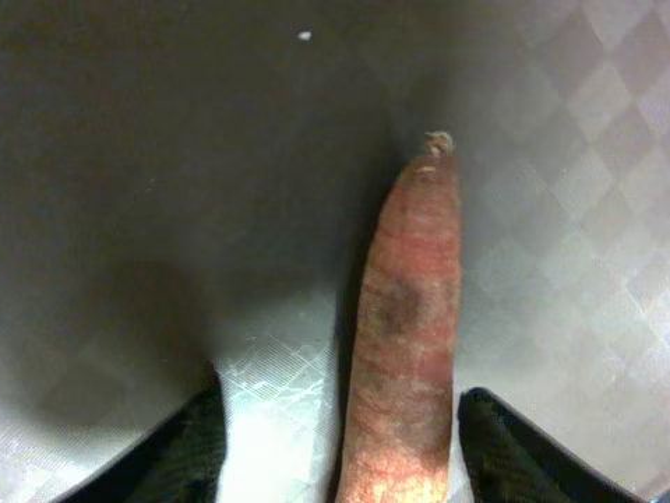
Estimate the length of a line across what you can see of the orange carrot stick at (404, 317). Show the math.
Real span ≈ 1.7 cm
Edges: (360, 315), (457, 321)
Span in pixels = √((457 − 360)² + (321 − 315)²) = 97 px
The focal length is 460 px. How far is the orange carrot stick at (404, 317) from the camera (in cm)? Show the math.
Depth = focal length × real span / span in pixels = 460 × 1.7 / 97 = 8.1 cm
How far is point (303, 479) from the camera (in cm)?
10.8
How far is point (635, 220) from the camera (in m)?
0.105
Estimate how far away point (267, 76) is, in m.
0.075
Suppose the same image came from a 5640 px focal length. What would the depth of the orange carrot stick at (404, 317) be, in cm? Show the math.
Depth = focal length × real span / span in pixels = 5640 × 1.7 / 97 = 98.8 cm
